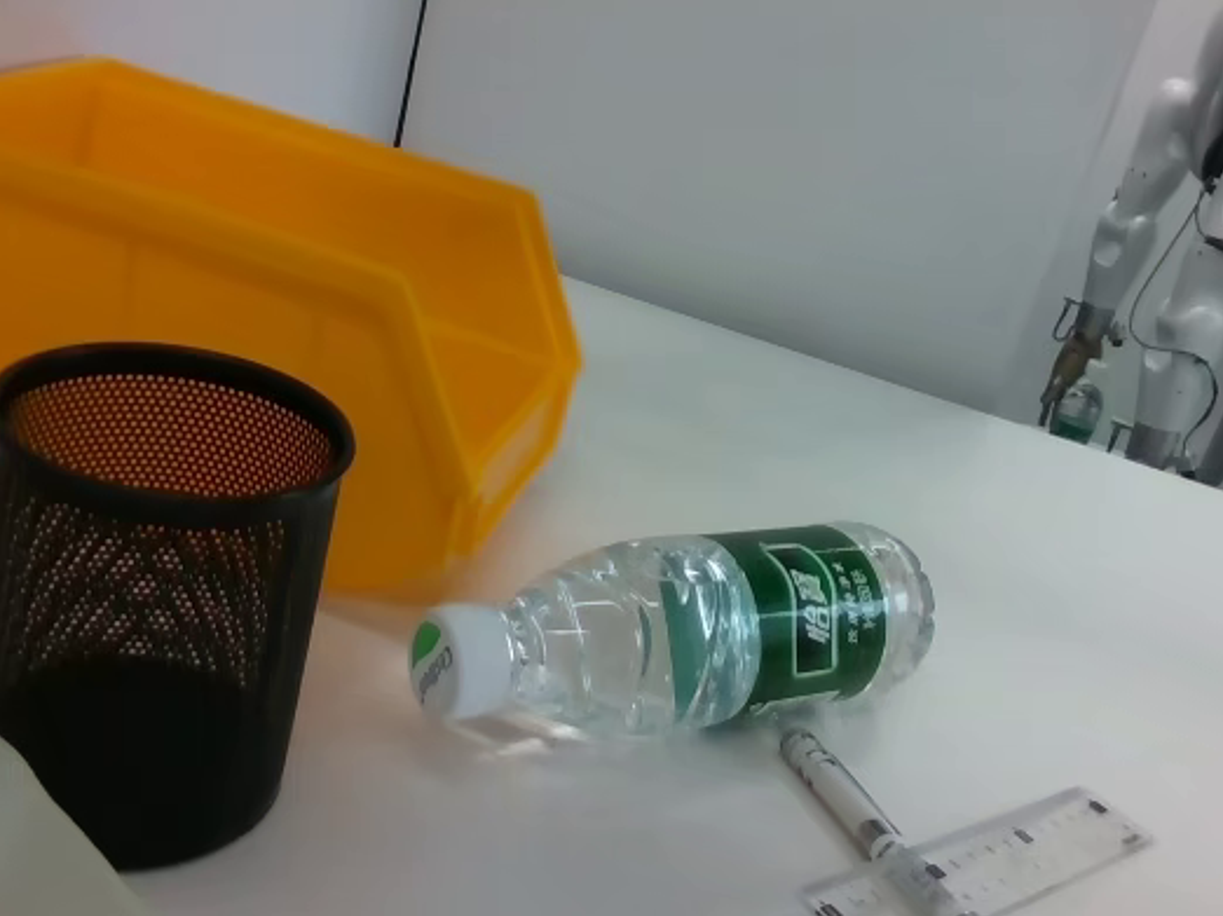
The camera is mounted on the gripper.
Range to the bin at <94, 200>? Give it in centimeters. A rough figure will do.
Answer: ~43 cm
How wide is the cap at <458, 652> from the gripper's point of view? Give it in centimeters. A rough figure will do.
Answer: ~3 cm
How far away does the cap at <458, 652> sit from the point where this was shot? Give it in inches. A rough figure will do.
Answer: ~15 in
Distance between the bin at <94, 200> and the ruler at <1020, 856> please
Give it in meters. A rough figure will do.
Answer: ~0.34 m
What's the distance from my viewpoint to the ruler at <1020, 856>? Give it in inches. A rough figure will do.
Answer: ~17 in
